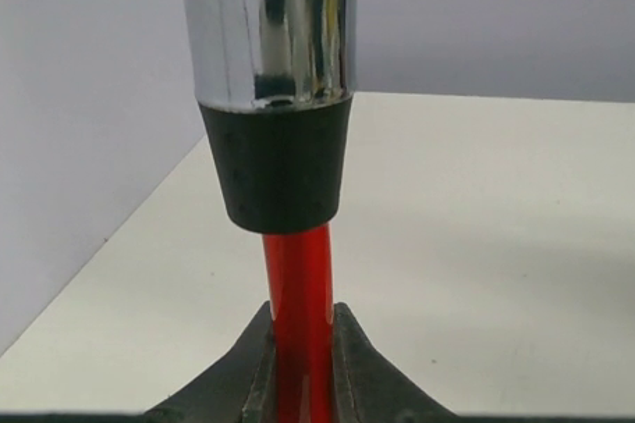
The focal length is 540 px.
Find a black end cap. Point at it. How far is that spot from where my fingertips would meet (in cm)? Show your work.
Where the fingertips would meet: pixel (304, 312), depth ~ 14.9 cm
Black end cap: pixel (279, 160), depth ~ 8.2 cm
Forward = object depth - fingertip depth = 8.2 - 14.9 = -6.7 cm
Right of the fingertips ~ -0.2 cm
Down from the fingertips ~ -3.1 cm
Distance = sqrt(forward**2 + right**2 + down**2) = sqrt((-6.7)**2 + (-0.2)**2 + (-3.1)**2) = 7.4 cm
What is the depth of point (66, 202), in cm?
56.8
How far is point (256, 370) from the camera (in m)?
0.095
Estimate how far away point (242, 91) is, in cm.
7.6
